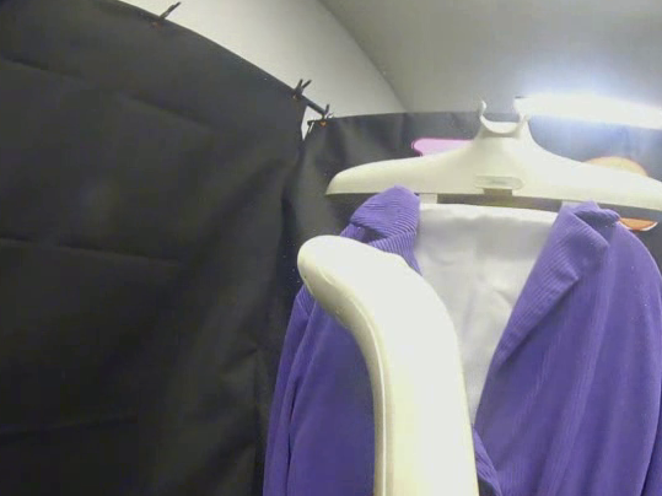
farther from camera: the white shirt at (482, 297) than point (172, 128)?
No

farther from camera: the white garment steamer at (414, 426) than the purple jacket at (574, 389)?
No

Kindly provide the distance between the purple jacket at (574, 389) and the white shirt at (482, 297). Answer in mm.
Approx. 115 mm

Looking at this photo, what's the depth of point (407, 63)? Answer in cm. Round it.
Approx. 276 cm

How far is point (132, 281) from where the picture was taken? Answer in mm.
Approx. 745 mm

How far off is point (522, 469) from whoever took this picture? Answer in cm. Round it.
Approx. 23 cm

